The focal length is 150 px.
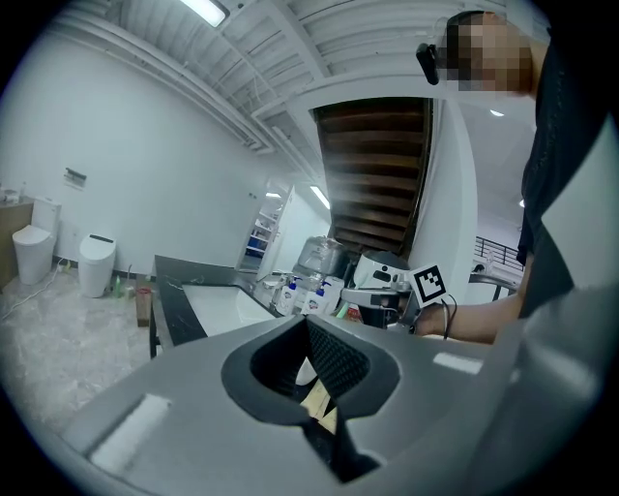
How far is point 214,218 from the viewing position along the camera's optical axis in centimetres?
217.1

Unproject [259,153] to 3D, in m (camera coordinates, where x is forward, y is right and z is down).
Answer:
(2.375, -0.895, -1.720)

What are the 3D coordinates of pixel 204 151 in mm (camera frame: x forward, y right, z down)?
(1680, -1539, -1409)

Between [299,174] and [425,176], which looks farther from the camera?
[299,174]

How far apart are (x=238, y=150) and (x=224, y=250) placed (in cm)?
180.8

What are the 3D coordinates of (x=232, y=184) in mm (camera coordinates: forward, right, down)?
(2266, -1308, -1072)

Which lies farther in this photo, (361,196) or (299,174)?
(299,174)

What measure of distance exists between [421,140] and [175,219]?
325.0 centimetres

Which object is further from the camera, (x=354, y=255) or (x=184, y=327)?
(x=354, y=255)

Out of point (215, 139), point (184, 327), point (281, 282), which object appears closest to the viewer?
point (184, 327)

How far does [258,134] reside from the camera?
6.139 feet

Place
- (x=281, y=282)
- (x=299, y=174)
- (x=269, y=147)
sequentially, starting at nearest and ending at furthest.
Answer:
(x=281, y=282) → (x=269, y=147) → (x=299, y=174)

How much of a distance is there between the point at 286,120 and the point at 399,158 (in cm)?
166.6

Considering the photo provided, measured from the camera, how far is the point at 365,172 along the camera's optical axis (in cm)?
188.2

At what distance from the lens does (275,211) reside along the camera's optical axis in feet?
11.533

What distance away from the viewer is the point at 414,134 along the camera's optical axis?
1.167m

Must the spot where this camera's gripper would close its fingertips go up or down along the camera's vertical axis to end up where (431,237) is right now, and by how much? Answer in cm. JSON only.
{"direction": "up", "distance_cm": 13.2}

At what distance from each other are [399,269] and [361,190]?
1.375 meters

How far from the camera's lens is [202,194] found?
1.892 meters

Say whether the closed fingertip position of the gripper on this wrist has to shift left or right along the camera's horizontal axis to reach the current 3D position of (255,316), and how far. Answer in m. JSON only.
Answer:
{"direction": "left", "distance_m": 0.246}

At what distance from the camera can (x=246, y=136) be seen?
6.652 ft

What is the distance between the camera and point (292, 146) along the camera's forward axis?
6.895 ft

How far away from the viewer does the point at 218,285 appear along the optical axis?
62.3cm

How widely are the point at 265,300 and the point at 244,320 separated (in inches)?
5.66

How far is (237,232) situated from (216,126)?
6.151ft

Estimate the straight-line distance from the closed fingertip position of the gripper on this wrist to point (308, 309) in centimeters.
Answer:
45.6

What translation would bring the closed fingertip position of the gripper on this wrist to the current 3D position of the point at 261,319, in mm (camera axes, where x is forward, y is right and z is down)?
(478, -212, 268)
